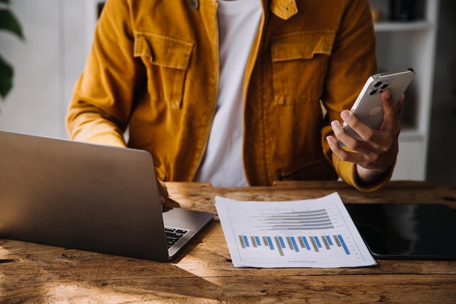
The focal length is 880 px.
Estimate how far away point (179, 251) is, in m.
1.328
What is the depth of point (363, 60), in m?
1.713
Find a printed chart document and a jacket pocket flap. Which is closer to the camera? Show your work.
Printed chart document: at (291, 233), depth: about 136.3 cm
Jacket pocket flap: at (302, 44), depth: about 170.6 cm
Depths: 136.3 < 170.6
Answer: printed chart document
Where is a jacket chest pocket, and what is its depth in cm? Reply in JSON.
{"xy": [164, 65], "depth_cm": 171.8}
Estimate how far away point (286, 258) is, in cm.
129.7
